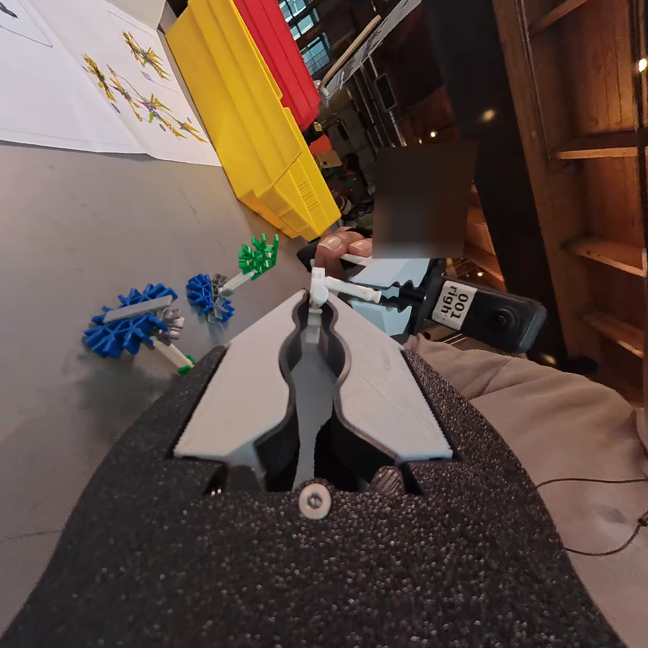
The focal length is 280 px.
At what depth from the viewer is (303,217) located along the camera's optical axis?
436 millimetres

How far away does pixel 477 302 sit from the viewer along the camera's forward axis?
0.24 metres

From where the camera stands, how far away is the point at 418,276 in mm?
200

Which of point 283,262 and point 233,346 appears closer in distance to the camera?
point 233,346

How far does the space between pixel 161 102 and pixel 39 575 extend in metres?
0.37

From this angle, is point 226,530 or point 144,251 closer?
point 226,530

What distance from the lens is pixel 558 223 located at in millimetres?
3776

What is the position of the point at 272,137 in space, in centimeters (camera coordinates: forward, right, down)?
(33.2, -6.2, -22.2)

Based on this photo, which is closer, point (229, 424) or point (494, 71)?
point (229, 424)

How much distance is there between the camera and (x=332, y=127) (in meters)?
4.34

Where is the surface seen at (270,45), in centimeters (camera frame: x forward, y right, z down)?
(52.5, -10.1, -52.4)

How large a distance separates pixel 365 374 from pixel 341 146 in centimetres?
551.9

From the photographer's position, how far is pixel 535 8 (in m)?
2.80

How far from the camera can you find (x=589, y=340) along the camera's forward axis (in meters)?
4.54

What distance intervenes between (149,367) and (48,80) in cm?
17.8

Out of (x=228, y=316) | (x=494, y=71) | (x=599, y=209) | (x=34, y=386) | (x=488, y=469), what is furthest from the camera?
(x=599, y=209)

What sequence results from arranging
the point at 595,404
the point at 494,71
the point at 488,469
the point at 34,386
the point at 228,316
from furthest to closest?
1. the point at 494,71
2. the point at 595,404
3. the point at 228,316
4. the point at 34,386
5. the point at 488,469

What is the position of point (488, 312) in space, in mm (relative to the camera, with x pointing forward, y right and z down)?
(234, 135, -9)

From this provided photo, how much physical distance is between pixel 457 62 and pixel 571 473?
436.9 centimetres

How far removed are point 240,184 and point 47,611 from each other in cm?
38.7

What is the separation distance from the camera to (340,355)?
100 millimetres

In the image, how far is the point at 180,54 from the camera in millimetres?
374

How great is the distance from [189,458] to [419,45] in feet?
19.64
